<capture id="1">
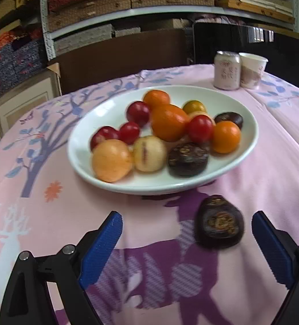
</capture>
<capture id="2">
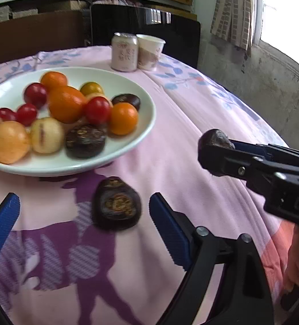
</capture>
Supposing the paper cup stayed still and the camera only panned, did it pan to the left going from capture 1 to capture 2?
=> no
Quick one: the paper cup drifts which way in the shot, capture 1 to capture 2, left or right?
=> left
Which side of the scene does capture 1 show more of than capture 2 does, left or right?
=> left
